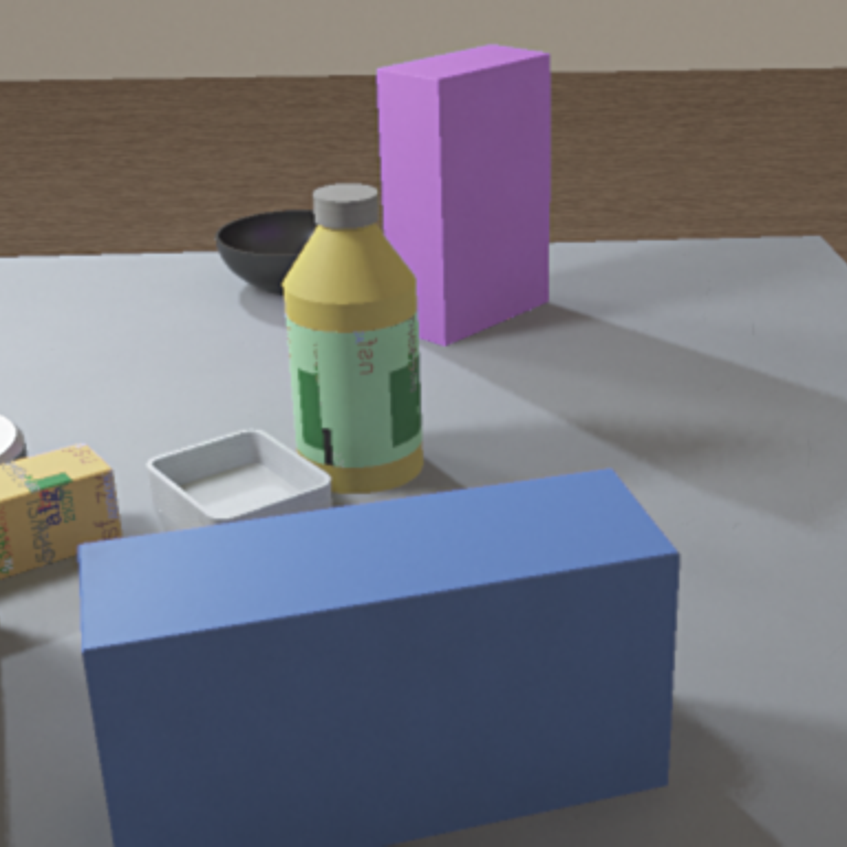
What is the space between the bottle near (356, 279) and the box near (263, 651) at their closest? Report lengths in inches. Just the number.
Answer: 7
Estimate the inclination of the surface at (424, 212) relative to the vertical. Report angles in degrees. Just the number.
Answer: 0
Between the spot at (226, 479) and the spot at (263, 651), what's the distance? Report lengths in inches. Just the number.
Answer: 11
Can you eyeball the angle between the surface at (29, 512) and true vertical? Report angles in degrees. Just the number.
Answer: 0
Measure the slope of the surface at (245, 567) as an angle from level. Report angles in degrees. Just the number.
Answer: 0
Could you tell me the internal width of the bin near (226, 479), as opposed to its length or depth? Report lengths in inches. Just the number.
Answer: 2
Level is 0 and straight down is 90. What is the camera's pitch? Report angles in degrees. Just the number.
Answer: 25
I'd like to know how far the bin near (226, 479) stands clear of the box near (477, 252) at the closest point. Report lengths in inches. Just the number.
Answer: 7
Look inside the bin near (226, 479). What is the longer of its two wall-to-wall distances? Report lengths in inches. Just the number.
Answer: 3
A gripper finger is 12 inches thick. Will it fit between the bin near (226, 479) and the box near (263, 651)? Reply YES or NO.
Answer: NO
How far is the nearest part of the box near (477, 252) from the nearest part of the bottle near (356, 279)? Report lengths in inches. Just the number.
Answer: 5
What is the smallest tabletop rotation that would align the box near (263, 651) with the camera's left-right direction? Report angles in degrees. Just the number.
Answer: 13
